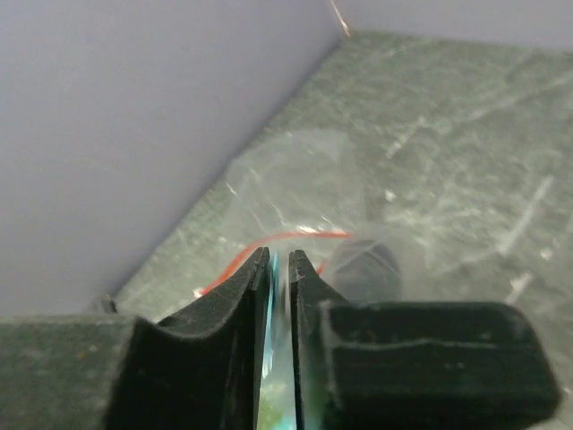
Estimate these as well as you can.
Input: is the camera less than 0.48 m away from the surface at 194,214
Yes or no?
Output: no
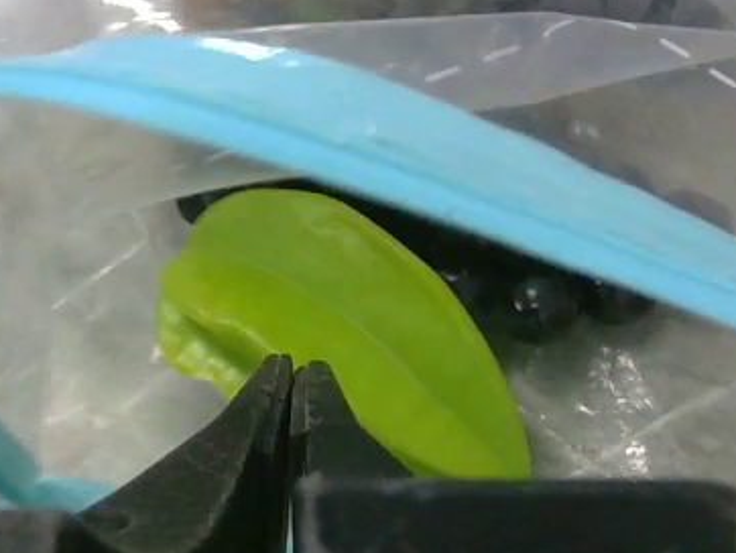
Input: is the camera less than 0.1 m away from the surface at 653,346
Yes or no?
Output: no
